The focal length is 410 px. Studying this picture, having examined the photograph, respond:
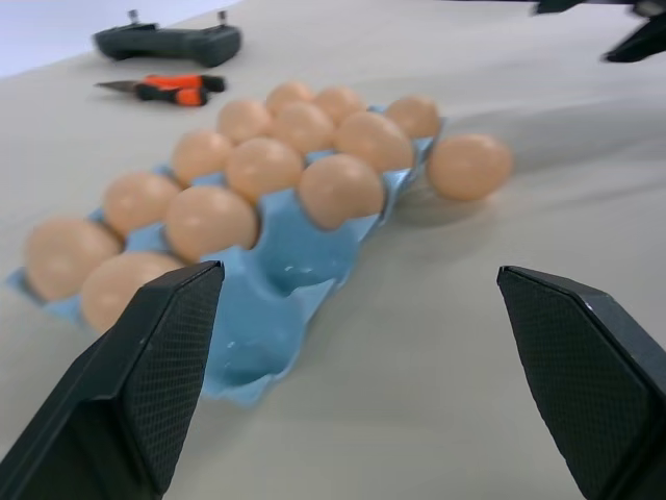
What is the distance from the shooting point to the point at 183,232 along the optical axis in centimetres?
19.0

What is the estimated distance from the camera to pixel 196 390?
0.083 meters

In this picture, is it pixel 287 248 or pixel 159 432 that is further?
pixel 287 248

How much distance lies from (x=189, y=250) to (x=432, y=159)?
0.153 m

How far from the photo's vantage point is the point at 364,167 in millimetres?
206

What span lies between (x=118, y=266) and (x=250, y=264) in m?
0.055

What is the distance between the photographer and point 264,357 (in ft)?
0.557

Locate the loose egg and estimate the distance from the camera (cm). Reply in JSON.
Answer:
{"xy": [468, 166], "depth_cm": 23.5}

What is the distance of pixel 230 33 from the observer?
0.529 m

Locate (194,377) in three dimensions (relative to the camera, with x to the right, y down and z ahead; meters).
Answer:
(-0.027, 0.025, 0.081)

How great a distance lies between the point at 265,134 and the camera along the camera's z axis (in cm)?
25.5

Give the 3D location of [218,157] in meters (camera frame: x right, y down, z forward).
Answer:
(-0.064, -0.053, 0.231)

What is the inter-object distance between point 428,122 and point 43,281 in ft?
0.760

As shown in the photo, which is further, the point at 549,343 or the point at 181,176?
the point at 181,176

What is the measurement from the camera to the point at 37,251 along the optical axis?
0.192 meters

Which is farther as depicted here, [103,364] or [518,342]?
[518,342]

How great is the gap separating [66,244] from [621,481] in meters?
0.217

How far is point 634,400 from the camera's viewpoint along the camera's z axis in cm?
5.9
